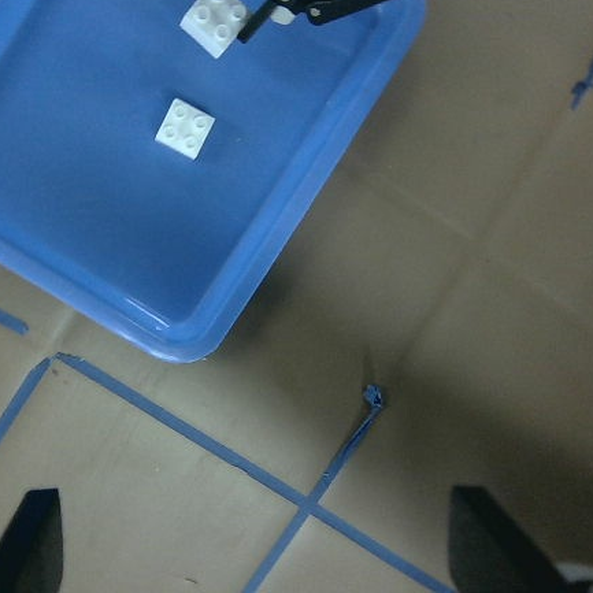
Would the block seen at <185, 128> make it through a 0.018 m-wide passage? Reply YES or NO.
=> NO
Depth of the blue tray from the viewer (m)? Digits only.
=> 0.469
